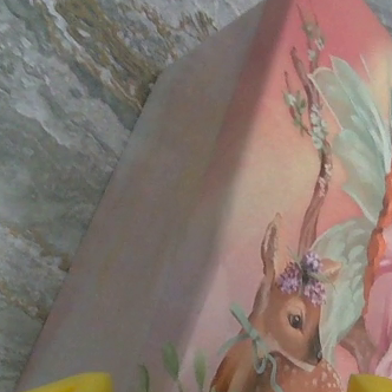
estimated depth of the spot at pixel (102, 154)	18.7 cm
depth of the spot at pixel (246, 145)	11.0 cm
measured depth of the pink storybook box seen at (195, 190)	12.0 cm
the spot at pixel (319, 350) depth value	11.2 cm
the spot at pixel (37, 209) range from camera	16.7 cm
camera depth of the spot at pixel (127, 151)	18.6 cm
measured depth of the spot at pixel (279, 236)	11.0 cm
the spot at pixel (228, 142) camera distance	11.7 cm
